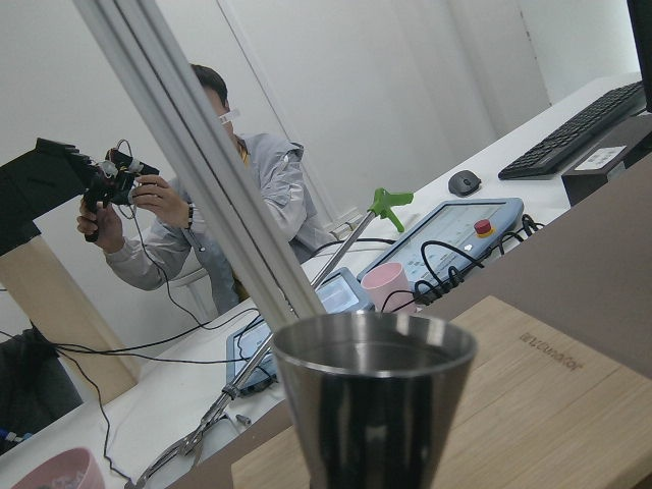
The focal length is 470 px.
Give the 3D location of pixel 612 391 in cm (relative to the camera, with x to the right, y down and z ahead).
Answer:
(23.7, 12.0, 39.1)

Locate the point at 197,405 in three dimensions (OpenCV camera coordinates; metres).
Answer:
(-0.230, 0.283, 0.843)

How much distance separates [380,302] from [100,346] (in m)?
0.629

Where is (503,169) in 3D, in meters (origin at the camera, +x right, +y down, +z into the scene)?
(0.417, -0.183, 1.116)

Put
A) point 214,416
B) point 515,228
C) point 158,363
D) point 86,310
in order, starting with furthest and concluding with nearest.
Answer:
point 158,363
point 86,310
point 515,228
point 214,416

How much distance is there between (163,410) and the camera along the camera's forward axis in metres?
0.890

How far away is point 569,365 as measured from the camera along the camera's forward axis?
1.428 feet

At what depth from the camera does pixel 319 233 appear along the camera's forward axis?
1.295m

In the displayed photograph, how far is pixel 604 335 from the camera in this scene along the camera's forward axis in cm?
45.0

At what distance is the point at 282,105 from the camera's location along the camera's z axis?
77.36 inches

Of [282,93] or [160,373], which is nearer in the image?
[160,373]

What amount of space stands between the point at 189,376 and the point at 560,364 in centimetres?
73.2

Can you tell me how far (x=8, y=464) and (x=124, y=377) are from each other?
0.905 ft

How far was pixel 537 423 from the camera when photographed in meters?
0.388

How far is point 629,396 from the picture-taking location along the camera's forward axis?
1.247 feet

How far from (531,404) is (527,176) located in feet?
2.544

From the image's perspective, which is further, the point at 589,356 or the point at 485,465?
the point at 589,356

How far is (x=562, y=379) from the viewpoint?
42.4cm

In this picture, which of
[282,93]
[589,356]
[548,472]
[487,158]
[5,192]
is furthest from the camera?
[282,93]

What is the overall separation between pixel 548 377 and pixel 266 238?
12.26 inches

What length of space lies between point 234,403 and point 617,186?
677mm

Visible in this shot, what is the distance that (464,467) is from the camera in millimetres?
372

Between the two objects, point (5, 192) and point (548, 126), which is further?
point (548, 126)
